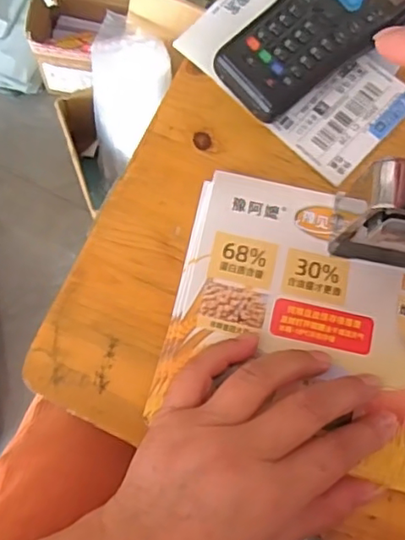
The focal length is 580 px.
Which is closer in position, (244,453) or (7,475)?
(244,453)

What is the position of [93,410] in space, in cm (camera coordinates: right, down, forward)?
(-5.9, 7.5, 30.8)

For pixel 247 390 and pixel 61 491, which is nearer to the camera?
pixel 247 390

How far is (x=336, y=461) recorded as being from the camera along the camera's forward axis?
0.27m

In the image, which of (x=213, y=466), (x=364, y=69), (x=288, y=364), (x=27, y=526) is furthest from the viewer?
(x=364, y=69)

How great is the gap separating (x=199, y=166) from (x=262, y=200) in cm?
4.3

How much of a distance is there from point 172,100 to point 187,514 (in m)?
0.23

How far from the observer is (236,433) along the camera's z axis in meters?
0.26

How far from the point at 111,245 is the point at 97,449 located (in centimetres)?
11.5

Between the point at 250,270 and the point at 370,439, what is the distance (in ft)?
0.34

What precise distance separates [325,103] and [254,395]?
18.4 centimetres

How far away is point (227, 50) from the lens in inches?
12.96

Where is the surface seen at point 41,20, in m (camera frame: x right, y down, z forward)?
(-0.229, -0.353, 0.820)

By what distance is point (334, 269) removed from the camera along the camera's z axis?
32.2 cm

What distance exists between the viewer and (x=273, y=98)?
1.066ft

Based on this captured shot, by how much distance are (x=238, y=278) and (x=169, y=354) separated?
0.06 meters

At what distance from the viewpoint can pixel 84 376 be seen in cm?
30.9

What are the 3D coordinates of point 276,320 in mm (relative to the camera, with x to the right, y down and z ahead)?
(40, 27, 313)

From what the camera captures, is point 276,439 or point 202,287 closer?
point 276,439

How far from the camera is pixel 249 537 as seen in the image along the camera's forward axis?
0.25 m

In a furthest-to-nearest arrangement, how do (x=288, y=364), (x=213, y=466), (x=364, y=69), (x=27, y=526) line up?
(x=364, y=69)
(x=27, y=526)
(x=288, y=364)
(x=213, y=466)

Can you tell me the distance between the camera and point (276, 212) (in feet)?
1.07

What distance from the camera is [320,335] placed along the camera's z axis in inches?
12.36
